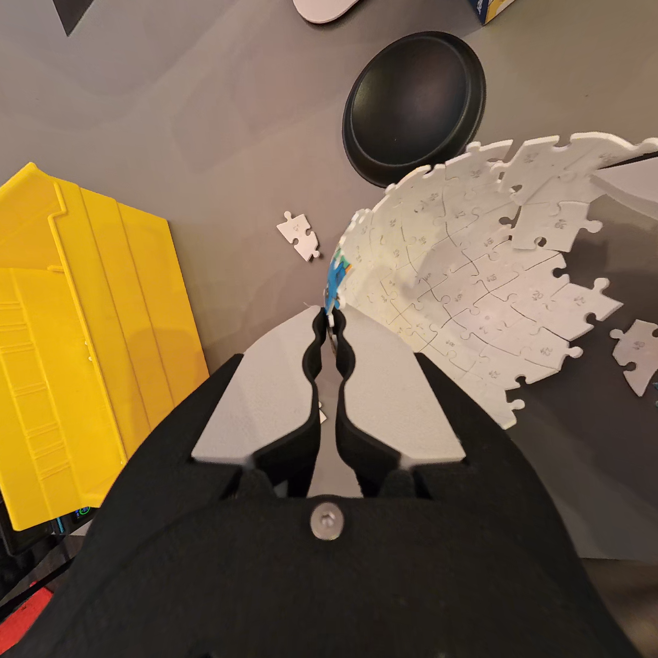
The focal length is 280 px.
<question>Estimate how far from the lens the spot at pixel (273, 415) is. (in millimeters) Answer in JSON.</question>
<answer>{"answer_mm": 73}</answer>
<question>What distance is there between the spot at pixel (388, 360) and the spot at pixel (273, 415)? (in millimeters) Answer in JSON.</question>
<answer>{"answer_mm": 41}</answer>
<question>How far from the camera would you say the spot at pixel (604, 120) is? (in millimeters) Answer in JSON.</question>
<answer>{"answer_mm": 151}</answer>
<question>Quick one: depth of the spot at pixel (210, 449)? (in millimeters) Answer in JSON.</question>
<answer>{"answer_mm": 65}</answer>
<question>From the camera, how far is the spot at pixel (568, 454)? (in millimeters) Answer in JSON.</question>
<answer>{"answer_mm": 180}</answer>
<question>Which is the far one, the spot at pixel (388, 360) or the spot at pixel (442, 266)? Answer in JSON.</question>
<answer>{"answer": "spot at pixel (442, 266)"}</answer>
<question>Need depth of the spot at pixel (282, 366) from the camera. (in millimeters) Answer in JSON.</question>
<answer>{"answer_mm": 88}</answer>
